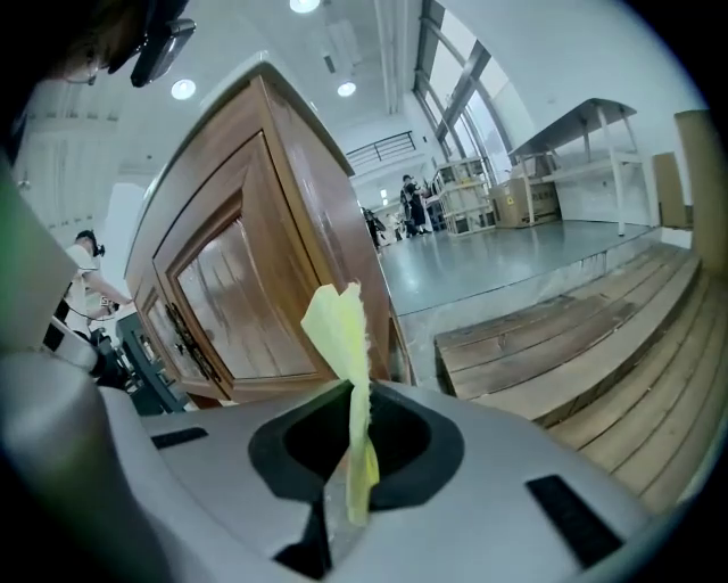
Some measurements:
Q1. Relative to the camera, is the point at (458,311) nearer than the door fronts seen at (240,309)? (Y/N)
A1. N

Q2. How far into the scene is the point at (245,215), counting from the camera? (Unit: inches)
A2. 4.9 in

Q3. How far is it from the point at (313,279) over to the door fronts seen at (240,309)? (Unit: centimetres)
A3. 10.6 cm

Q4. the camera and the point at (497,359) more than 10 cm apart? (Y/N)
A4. Y

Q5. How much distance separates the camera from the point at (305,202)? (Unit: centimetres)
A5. 11.4 cm

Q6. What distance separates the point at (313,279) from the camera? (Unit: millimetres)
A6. 129 mm

